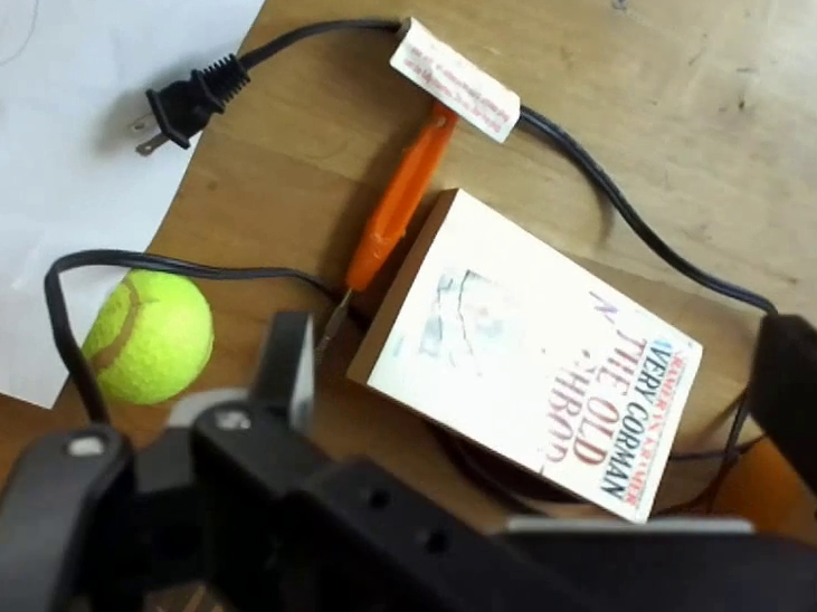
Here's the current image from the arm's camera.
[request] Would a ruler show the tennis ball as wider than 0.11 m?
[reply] No
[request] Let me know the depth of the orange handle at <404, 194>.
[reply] 0.392 m
